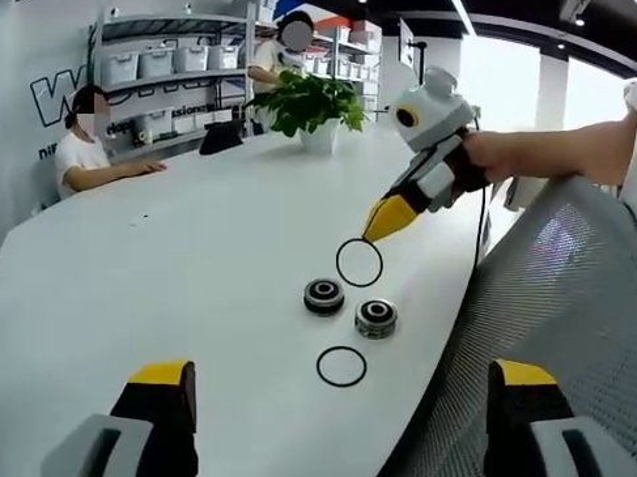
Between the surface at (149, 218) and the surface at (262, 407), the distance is 49 centimeters.
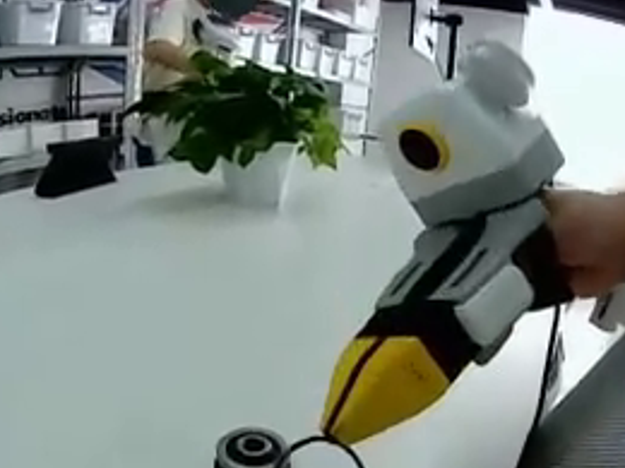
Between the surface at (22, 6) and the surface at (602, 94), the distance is 497 centimeters.
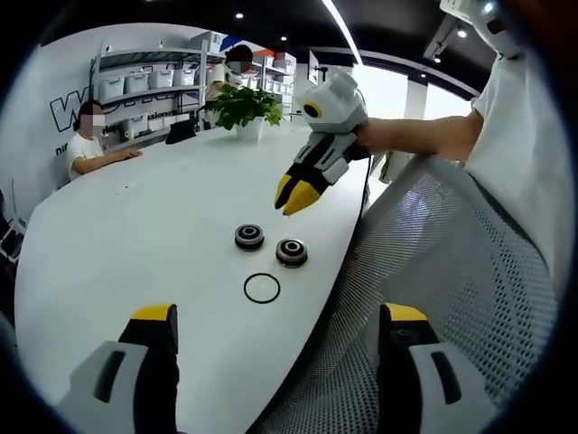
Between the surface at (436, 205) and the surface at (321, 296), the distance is 18 centimeters.
